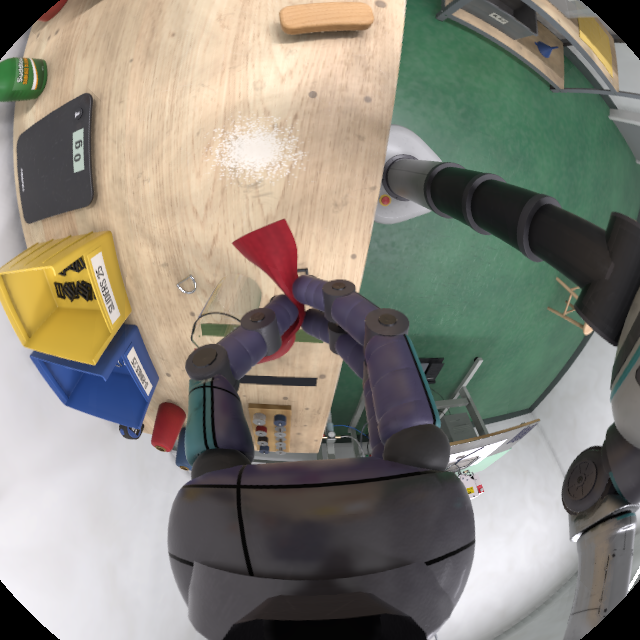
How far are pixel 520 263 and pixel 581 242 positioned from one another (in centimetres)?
158.3

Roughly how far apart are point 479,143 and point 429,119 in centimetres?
31.5

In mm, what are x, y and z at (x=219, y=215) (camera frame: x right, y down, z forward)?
(-122, -127, 266)

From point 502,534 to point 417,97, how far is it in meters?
3.580

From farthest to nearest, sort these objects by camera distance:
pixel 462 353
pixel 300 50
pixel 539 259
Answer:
1. pixel 462 353
2. pixel 539 259
3. pixel 300 50

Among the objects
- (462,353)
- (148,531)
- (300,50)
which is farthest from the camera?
(462,353)

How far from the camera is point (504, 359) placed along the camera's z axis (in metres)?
1.893

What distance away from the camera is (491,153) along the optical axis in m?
0.895

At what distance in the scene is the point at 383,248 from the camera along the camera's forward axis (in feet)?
4.057

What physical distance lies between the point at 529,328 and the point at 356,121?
2.380 metres

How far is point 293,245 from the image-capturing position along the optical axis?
8.0 cm

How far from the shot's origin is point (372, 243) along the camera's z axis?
1.218 meters

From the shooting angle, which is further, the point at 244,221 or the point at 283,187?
the point at 244,221

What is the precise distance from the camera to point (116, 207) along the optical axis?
9.24 inches

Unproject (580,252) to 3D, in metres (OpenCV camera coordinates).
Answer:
(0.318, -0.082, 0.174)

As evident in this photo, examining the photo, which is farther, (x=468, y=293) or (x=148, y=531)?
(x=468, y=293)

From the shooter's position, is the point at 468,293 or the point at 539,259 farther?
the point at 468,293

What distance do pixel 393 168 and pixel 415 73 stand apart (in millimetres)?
644

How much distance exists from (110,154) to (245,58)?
20.8cm

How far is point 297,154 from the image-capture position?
23.2 cm

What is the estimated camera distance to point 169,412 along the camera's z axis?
45.3cm

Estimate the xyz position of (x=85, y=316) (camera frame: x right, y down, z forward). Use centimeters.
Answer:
(-41.5, -0.6, 30.1)

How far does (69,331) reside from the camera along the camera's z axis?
26.6cm
